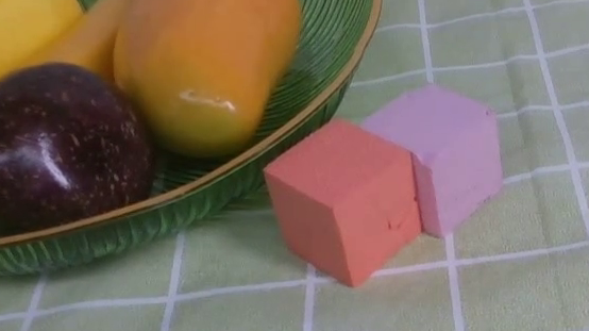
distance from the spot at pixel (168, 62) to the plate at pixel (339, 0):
10.6cm
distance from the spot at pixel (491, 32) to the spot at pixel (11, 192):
21.4cm
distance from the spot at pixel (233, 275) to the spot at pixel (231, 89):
6.6cm
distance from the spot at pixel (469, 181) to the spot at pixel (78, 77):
13.3cm
